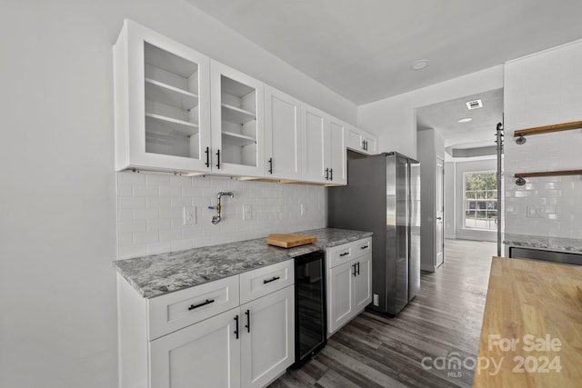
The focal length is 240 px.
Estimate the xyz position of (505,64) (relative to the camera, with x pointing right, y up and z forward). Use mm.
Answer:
(2376, 1443, 2695)

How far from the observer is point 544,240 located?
2428 mm

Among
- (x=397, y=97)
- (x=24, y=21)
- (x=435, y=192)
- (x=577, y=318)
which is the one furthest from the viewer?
(x=435, y=192)

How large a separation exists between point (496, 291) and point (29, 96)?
2.42 meters

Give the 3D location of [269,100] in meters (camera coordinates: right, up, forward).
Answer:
(-0.18, 0.79, 2.05)

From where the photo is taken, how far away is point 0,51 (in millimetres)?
1200

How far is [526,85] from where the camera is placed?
103 inches

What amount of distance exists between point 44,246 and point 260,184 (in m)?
1.54

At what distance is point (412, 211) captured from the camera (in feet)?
9.93

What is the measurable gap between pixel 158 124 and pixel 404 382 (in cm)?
242

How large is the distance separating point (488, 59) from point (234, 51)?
2.70m

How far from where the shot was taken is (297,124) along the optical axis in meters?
2.32

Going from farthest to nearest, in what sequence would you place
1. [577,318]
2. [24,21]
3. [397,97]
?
1. [397,97]
2. [24,21]
3. [577,318]

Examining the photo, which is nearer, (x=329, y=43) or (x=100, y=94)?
(x=100, y=94)

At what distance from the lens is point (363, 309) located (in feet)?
8.90

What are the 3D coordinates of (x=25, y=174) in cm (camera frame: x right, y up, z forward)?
(-137, 10, 125)

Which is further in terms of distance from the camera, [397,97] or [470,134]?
[470,134]

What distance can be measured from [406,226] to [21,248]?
10.7 feet

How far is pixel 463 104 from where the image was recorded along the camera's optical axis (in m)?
3.32

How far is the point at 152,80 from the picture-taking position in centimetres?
145

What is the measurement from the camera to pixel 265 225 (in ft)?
8.02

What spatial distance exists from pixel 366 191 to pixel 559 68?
224 cm

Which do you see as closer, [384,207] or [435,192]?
[384,207]
